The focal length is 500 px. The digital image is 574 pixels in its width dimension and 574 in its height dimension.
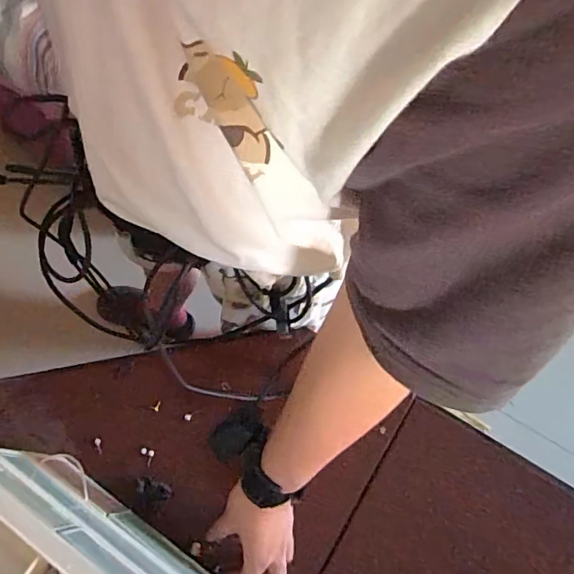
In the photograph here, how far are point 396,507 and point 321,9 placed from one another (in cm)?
56.8

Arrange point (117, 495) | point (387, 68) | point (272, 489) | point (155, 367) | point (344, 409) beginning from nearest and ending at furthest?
point (387, 68)
point (344, 409)
point (272, 489)
point (117, 495)
point (155, 367)

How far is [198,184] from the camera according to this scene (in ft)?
1.132

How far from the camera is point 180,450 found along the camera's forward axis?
0.586m

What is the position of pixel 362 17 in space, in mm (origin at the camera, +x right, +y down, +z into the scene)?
(23, -85, 161)

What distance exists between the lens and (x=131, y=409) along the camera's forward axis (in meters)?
0.602

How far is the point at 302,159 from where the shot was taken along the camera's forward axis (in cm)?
27.6

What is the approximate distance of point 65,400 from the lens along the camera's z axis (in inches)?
23.69

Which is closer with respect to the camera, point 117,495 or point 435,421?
point 117,495

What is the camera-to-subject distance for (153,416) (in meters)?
0.601

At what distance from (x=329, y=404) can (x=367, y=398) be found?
1.42 inches

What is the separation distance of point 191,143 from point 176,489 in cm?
42.0

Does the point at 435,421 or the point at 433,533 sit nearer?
the point at 433,533

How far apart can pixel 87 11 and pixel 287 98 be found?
0.143 metres

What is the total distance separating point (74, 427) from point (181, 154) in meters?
0.417

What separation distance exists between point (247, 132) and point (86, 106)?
13.8 cm

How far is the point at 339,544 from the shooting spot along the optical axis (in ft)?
1.883

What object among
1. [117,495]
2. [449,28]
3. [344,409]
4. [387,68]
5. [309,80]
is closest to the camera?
[449,28]

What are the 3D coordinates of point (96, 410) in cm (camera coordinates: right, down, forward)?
(-24.0, 15.6, 59.8)

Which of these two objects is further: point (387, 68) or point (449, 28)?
point (387, 68)

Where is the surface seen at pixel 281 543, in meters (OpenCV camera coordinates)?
(-0.007, 0.259, 0.495)

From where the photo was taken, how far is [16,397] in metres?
0.591

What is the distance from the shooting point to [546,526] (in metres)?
0.613
